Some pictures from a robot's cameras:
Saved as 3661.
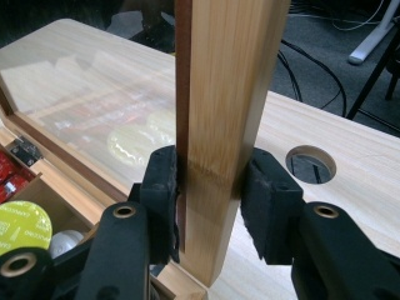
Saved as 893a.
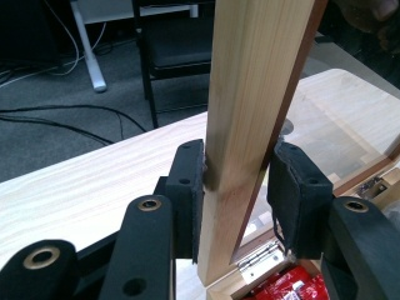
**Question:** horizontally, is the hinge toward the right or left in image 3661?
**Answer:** left

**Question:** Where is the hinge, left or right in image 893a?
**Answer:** right

